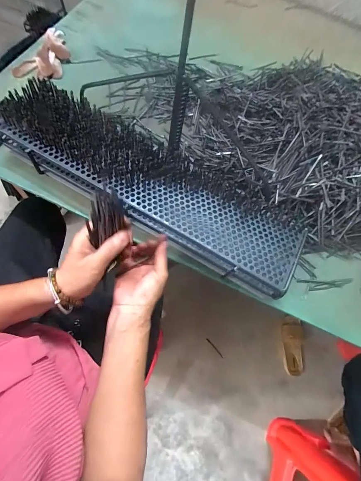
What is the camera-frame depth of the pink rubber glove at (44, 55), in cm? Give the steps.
Edge pixels: (61, 30), (18, 78)
Real size across the line of sight ≈ 16.3 cm
Size in pixels = √((61 − 18)² + (78 − 30)²) = 64 px
Focal length ≈ 260 px
Distance from the camera = focal length × real size / size in pixels = 260 × 16.3 / 64 = 66.2 cm
